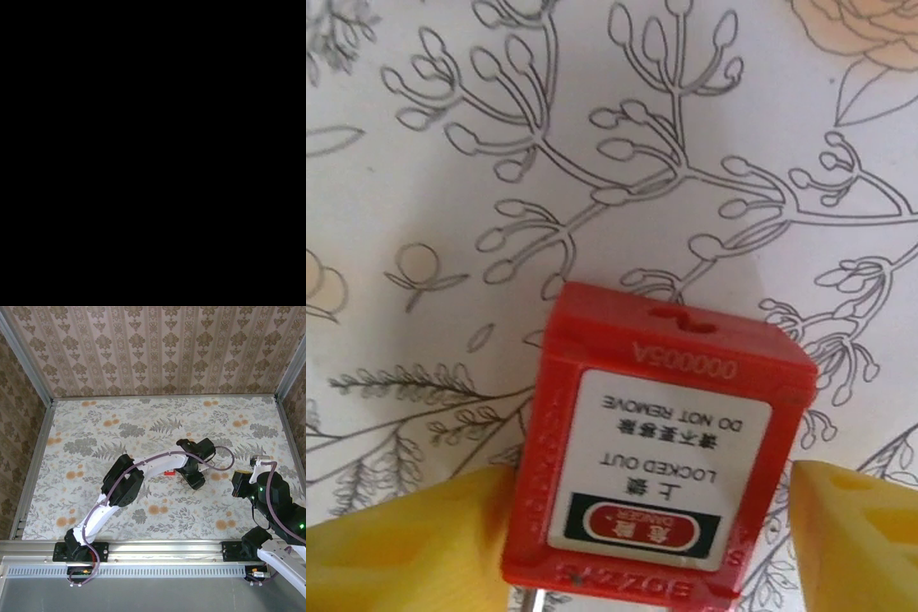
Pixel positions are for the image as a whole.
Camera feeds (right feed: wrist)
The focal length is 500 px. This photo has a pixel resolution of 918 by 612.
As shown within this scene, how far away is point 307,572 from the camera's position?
62 millimetres

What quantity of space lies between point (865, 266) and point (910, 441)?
3.7 cm

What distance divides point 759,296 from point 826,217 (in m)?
0.017

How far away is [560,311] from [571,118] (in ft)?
0.100

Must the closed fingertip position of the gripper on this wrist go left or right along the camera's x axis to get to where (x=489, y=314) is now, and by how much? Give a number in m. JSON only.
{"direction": "left", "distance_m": 0.028}

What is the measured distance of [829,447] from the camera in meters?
0.093

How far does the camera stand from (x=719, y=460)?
7.3cm

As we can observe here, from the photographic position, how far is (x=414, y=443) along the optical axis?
93 millimetres

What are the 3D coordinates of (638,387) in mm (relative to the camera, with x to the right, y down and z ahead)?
(4, 11, 70)

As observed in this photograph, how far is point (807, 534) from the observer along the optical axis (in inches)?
3.16

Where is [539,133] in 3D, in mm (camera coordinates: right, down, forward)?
(-11, -27, 78)

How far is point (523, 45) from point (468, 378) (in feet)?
0.180

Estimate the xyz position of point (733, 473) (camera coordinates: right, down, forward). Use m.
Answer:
(0.018, 0.025, 0.074)

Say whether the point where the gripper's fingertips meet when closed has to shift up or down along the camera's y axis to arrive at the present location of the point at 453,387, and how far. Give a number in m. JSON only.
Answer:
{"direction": "up", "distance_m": 0.020}

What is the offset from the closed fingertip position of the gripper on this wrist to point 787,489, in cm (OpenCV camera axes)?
(2.7, 0.1, 0.1)

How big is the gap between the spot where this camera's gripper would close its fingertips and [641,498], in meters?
0.019

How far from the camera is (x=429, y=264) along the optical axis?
84mm

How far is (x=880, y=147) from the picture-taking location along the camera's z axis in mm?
77

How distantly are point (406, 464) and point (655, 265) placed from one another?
59 mm

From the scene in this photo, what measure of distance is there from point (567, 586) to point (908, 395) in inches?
2.74

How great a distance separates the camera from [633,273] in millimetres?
84

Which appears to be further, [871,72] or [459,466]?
[459,466]

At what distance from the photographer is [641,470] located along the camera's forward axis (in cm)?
7.4
